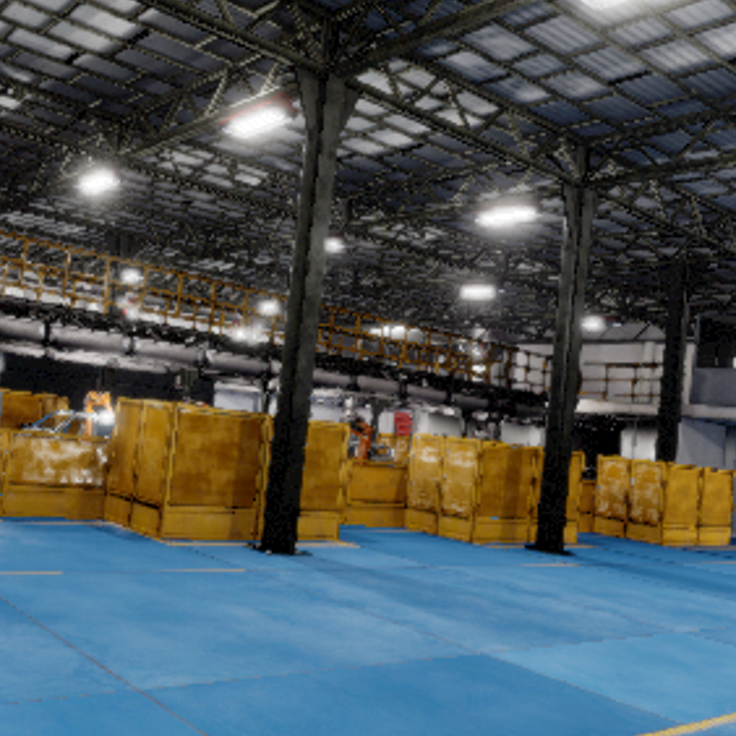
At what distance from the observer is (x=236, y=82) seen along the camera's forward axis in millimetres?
17325

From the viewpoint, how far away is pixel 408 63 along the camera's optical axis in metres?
15.9

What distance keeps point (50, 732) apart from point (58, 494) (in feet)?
32.4

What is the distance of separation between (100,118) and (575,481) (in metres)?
14.8

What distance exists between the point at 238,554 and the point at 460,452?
25.7 ft

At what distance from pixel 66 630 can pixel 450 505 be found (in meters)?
13.1

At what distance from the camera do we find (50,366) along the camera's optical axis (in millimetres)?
31672

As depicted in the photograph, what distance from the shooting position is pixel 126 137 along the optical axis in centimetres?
1944

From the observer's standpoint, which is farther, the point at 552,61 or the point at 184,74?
the point at 184,74

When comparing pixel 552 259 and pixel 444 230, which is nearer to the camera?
pixel 444 230

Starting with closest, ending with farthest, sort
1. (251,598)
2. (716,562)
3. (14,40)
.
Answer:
(251,598), (14,40), (716,562)

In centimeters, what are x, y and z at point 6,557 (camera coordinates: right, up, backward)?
(-465, -243, -1003)

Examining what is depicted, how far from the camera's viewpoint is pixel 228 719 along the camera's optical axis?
224 inches

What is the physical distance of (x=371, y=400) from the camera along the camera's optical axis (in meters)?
30.2

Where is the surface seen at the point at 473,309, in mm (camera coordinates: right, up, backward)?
(4991, 2981, -44358)

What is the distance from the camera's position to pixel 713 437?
31.1 m

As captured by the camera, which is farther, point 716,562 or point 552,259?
point 552,259

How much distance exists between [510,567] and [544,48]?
30.1ft

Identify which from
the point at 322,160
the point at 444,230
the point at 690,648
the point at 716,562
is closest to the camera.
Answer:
the point at 690,648

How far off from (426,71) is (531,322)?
106 feet

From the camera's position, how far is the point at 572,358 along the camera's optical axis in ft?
63.0

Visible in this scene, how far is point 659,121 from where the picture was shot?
18590mm

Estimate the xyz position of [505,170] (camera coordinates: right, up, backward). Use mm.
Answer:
(3282, 5032, -22353)
